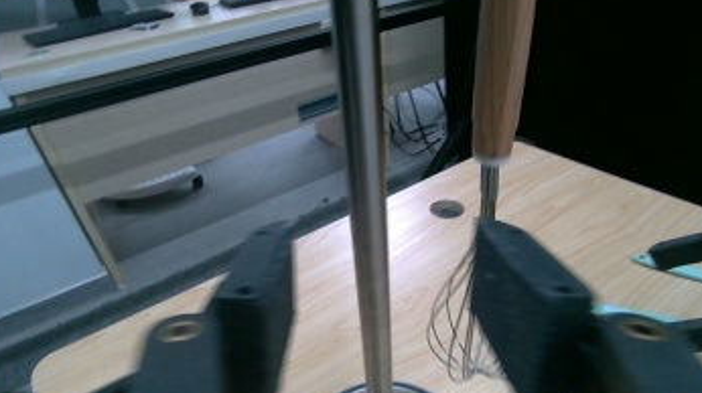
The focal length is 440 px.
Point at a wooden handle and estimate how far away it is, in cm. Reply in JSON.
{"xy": [508, 11], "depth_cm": 14.6}
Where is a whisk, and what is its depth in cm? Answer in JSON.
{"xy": [453, 335], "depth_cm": 43.7}
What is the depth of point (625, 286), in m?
0.489
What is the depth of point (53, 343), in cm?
131.7
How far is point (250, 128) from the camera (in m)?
1.536
